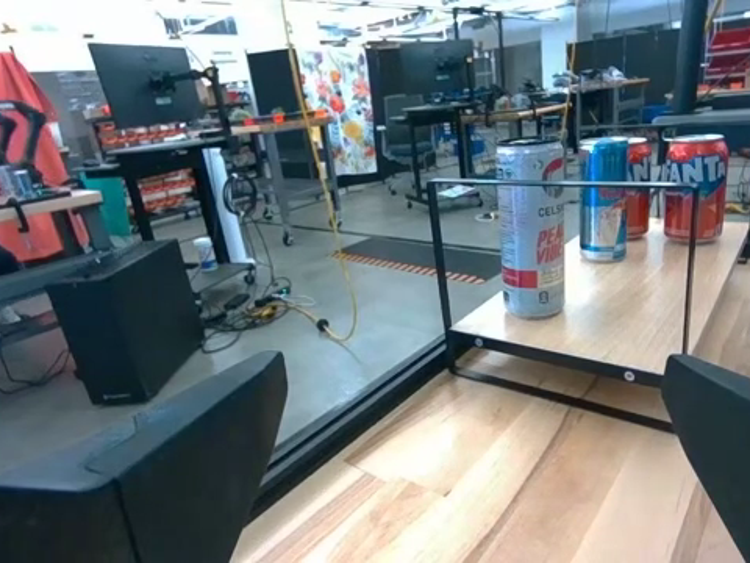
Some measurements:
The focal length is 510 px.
wrist cam up-down from the tool axis to the silver canned beverage located at x=528, y=157:
up: 1.4 cm
lateral gap from the jaws to the silver canned beverage located at x=528, y=157:
right: 6.8 cm
